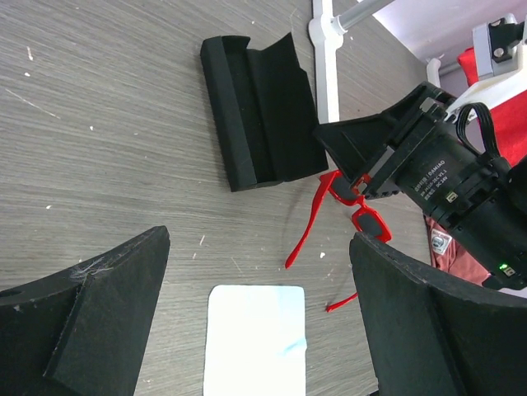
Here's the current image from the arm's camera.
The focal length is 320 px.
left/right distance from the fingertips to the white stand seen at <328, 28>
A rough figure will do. right: 10 centimeters
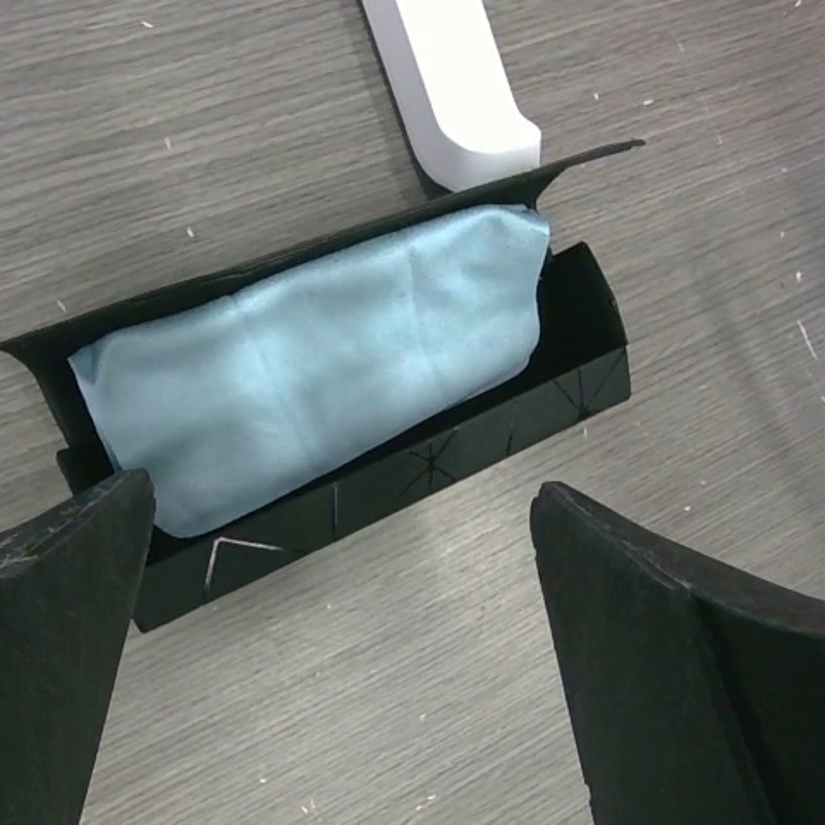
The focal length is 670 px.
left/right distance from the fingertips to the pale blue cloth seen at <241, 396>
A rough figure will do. left: 3 centimeters
